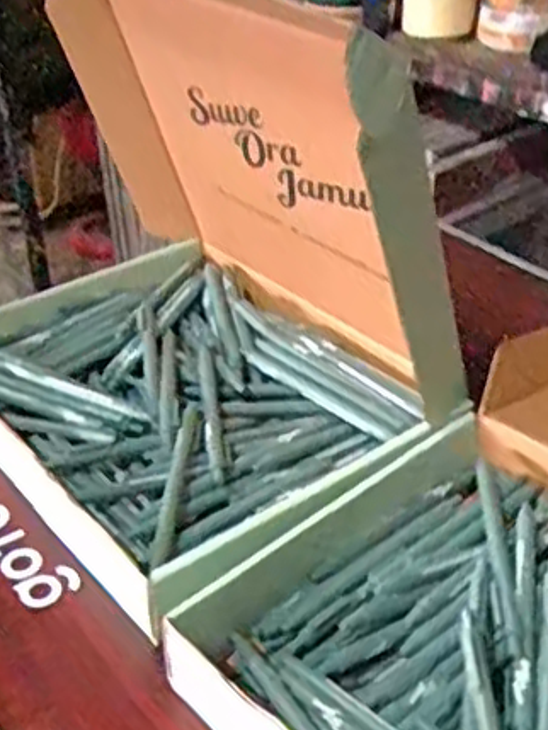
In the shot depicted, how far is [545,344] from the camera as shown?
24.79 inches

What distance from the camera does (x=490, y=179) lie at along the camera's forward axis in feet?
3.693

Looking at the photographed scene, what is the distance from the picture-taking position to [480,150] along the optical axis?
43.86 inches

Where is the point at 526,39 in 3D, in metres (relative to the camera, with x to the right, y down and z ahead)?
(0.278, -0.357, 1.060)

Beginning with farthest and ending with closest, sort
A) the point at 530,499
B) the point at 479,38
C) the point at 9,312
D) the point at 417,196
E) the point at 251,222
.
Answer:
the point at 479,38, the point at 251,222, the point at 9,312, the point at 530,499, the point at 417,196

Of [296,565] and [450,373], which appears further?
[450,373]

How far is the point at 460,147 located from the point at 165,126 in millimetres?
514

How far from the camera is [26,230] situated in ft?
6.097

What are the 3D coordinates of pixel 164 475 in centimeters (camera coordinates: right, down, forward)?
(-6.7, 6.8, 59.0)

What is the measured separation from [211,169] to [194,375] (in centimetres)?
17.3

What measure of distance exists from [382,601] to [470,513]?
0.290 ft

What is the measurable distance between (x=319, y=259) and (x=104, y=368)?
0.775 feet

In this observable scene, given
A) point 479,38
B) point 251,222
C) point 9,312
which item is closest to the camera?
point 9,312

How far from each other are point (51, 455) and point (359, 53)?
0.308m

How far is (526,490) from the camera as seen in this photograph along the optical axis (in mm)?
578

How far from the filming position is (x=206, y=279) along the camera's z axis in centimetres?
75.2

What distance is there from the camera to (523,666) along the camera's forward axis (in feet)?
1.575

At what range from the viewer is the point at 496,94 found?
41.16 inches

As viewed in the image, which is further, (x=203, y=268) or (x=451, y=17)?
(x=451, y=17)

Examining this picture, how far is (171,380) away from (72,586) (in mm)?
154

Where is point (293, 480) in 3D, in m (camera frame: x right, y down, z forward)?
(0.012, 0.069, 0.577)

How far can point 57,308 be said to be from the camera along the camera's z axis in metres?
0.714

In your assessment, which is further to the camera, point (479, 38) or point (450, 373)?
point (479, 38)
